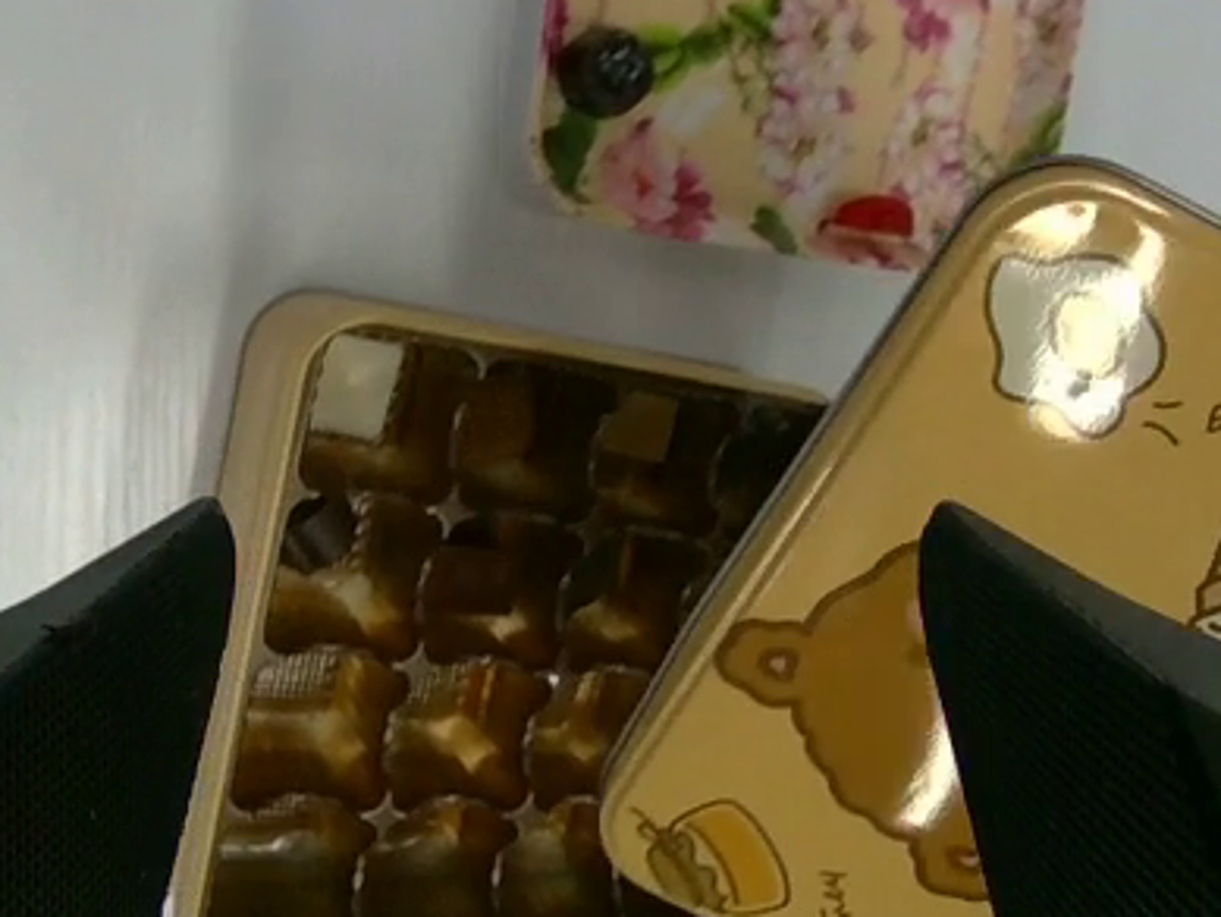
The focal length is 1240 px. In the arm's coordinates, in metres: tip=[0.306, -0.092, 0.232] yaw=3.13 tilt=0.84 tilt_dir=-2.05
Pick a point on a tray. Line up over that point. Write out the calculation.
Tray: pixel (962, 4)
Where the gripper would land: (225, 347)
Error right in the image ≈ 0.258 m
Error up in the image ≈ 0.110 m
Image right, in the arm's axes = (cos(yaw), sin(yaw)) = (cos(3.13), sin(3.13)) = (-1.000, 0.012)
Image up, in the arm's axes = (-sin(yaw), cos(yaw)) = (-0.012, -1.000)
Move = error right * image right + error up * image up = 0.258 * (-1.000, 0.012) + 0.110 * (-0.012, -1.000) = (-0.259, -0.107) m
Goal = tip + move = (0.306, -0.092) + (-0.259, -0.107) = (0.047, -0.199) m
Distance to move = sqrt((-0.259)^2 + (-0.107)^2) = 0.280 m
Lined up before moving (within 0.02 m)? 0.280 >= 0.02, so no
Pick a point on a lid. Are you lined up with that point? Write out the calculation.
Lid: pixel (1166, 541)
Where the gripper would land: (225, 347)
Error right in the image ≈ 0.110 m
Error up in the image ≈ -0.015 m
Image right, in the arm's axes = (cos(yaw), sin(yaw)) = (cos(3.13), sin(3.13)) = (-1.000, 0.012)
Image up, in the arm's axes = (-sin(yaw), cos(yaw)) = (-0.012, -1.000)
Move = error right * image right + error up * image up = 0.110 * (-1.000, 0.012) + (-0.015) * (-0.012, -1.000) = (-0.110, 0.016) m
Goal = tip + move = (0.306, -0.092) + (-0.110, 0.016) = (0.196, -0.076) m
Distance to move = sqrt((-0.110)^2 + 0.016^2) = 0.111 m
Lined up (within 0.02 m)? 0.111 >= 0.02, so no
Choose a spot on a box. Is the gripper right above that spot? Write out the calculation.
Box: pixel (328, 711)
Where the gripper would land: (225, 347)
Error right in the image ≈ 0.020 m
Error up in the image ≈ -0.102 m
Image right, in the arm's axes = (cos(yaw), sin(yaw)) = (cos(3.13), sin(3.13)) = (-1.000, 0.012)
Image up, in the arm's axes = (-sin(yaw), cos(yaw)) = (-0.012, -1.000)
Move = error right * image right + error up * image up = 0.020 * (-1.000, 0.012) + (-0.102) * (-0.012, -1.000) = (-0.019, 0.102) m
Goal = tip + move = (0.306, -0.092) + (-0.019, 0.102) = (0.287, 0.010) m
Distance to move = sqrt((-0.019)^2 + 0.102^2) = 0.104 m
Lined up (within 0.02 m)? 0.104 >= 0.02, so no
